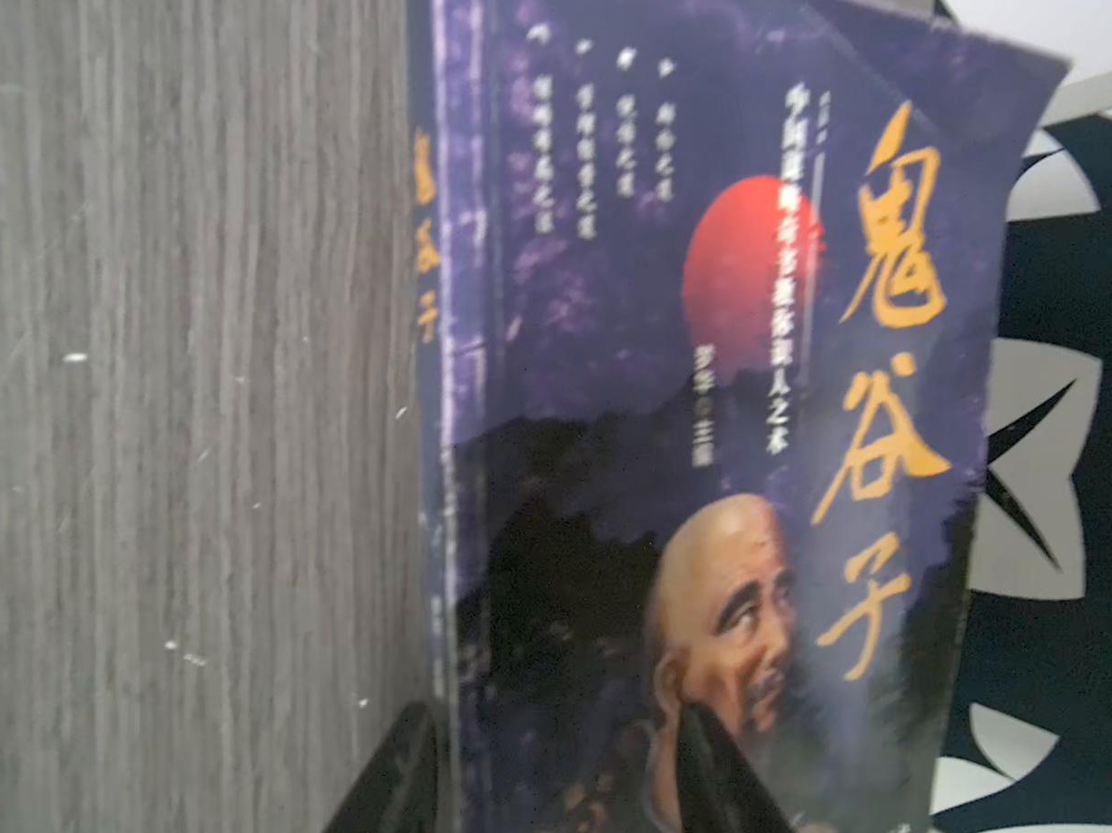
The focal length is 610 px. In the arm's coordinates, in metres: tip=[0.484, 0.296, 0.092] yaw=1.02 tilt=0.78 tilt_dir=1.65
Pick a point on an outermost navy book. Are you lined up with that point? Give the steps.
Outermost navy book: at (717, 156)
Where the gripper would land, going straight down: (529, 709)
Gap right in the image ~ 0.034 m
Gap up in the image ~ 0.089 m
Image right, in the arm's axes = (cos(yaw), sin(yaw)) = (cos(1.02), sin(1.02)) = (0.523, 0.852)
Image up, in the arm's axes = (-sin(yaw), cos(yaw)) = (-0.852, 0.523)
Move = gap right * image right + gap up * image up = 0.034 * (0.523, 0.852) + 0.089 * (-0.852, 0.523) = (-0.058, 0.076) m
Target = tip + move = (0.484, 0.296) + (-0.058, 0.076) = (0.426, 0.372) m
Length of the move = sqrt((-0.058)**2 + 0.076**2) = 0.096 m
Lined up (within 0.02 m)? 0.096 >= 0.02, so no
